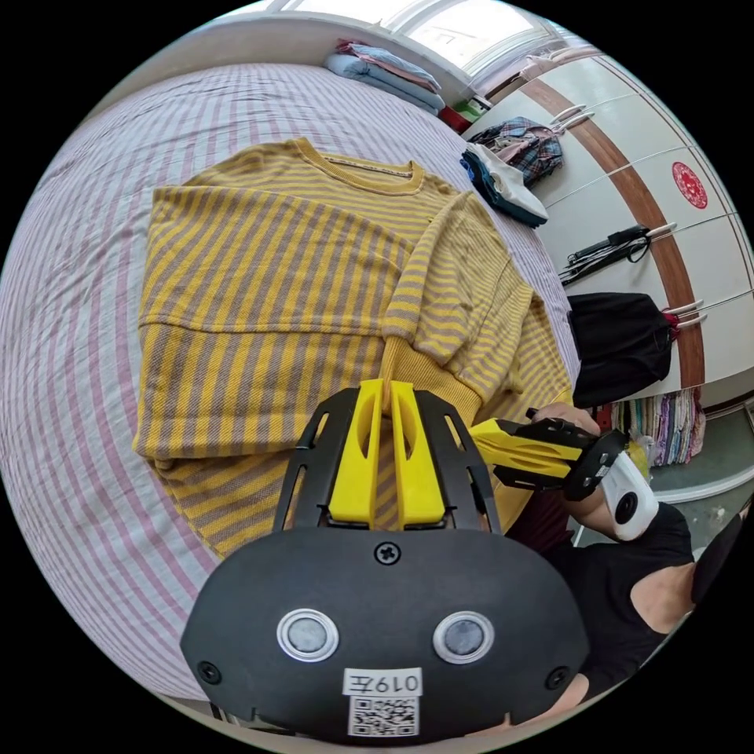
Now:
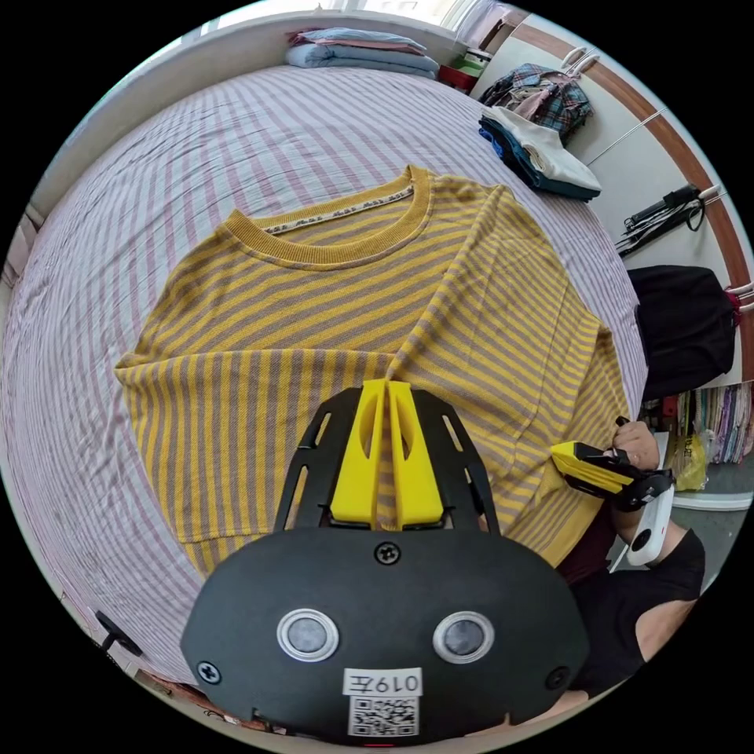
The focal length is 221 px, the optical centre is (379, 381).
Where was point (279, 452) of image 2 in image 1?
[304, 260]
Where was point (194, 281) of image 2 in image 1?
[262, 159]
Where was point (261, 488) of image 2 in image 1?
[276, 284]
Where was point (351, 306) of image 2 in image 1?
[370, 208]
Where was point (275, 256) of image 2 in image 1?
[324, 168]
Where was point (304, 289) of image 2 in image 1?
[341, 189]
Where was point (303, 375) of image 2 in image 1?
[337, 222]
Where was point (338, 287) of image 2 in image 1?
[363, 197]
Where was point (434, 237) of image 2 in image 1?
[422, 200]
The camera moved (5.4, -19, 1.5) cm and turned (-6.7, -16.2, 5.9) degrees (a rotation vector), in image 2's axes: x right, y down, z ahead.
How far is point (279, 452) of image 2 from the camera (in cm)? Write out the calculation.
Same point in image 1: (304, 260)
Lens distortion: too large to triangulate
Estimated depth ≈ 16.9 cm
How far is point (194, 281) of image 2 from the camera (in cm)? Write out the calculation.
Same point in image 1: (262, 159)
Lens distortion: too large to triangulate
Estimated depth ≈ 15.9 cm
